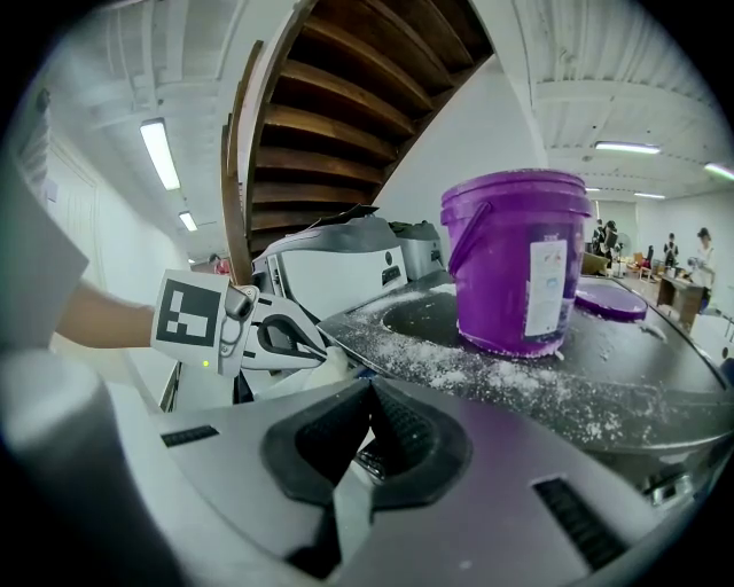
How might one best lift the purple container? Upright, by its side handle
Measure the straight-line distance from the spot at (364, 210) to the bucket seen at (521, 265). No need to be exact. 63 cm
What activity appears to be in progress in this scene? Cleaning up spilled white granules
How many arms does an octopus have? An octopus has eight arms.
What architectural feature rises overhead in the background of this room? A wooden staircase
